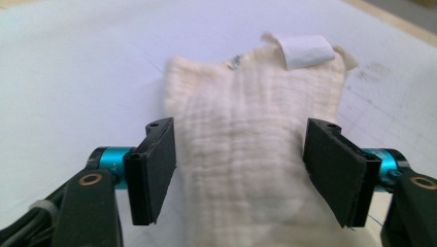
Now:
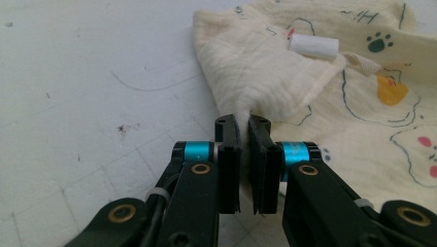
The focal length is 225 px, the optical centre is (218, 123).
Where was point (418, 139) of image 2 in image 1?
out of view
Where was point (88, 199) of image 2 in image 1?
out of view
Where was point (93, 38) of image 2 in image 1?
out of view
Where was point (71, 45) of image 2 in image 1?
out of view
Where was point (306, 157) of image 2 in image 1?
on the gripper
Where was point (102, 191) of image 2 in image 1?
out of view
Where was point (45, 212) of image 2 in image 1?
out of view
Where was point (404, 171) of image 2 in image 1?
out of view
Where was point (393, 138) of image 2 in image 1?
out of view
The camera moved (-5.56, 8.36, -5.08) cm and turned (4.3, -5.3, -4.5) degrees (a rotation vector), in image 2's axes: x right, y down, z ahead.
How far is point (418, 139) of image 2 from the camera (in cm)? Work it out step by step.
Same point in image 1: out of view, so can't triangulate
Depth ≈ 15.4 cm
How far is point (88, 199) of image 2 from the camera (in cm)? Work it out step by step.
Same point in image 1: out of view, so can't triangulate
Depth ≈ 10.8 cm
